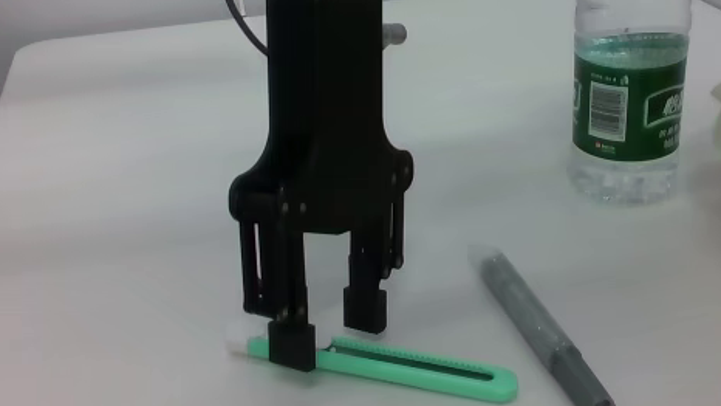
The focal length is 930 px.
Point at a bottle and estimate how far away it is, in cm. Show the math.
Position in the image: (630, 48)
Edges: (574, 31), (688, 34)
Span in pixels = sqrt((688 - 574)**2 + (34 - 31)**2) = 114 px
True span ~ 5.9 cm
Depth = focal length * true span / span in pixels = 930 * 5.9 / 114 = 48.1 cm
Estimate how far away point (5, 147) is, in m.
0.628
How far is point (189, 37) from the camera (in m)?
0.823
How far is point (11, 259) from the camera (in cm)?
49.8
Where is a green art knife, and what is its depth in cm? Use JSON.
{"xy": [418, 371], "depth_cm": 38.9}
